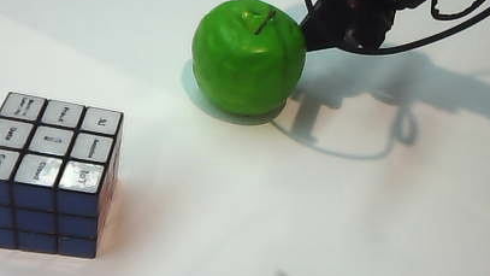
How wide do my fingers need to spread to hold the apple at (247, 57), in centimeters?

~7.8 cm

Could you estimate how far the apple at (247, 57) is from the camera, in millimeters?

~356 mm

